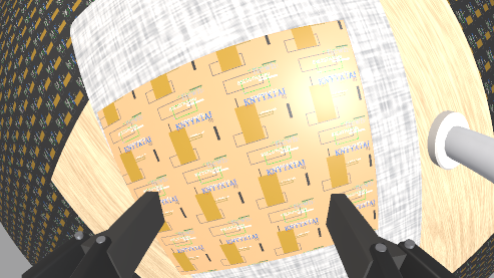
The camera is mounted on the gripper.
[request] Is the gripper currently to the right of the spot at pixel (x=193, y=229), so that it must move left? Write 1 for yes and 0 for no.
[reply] 1
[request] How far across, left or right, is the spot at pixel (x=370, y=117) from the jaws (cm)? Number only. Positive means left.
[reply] -14.7
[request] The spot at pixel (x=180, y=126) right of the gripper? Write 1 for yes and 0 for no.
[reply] 0
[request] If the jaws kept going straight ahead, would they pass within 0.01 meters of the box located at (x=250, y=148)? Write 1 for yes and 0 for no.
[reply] 0
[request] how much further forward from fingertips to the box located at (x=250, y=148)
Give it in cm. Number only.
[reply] 5.9
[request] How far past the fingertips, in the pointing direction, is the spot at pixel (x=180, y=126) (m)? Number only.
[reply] 0.060
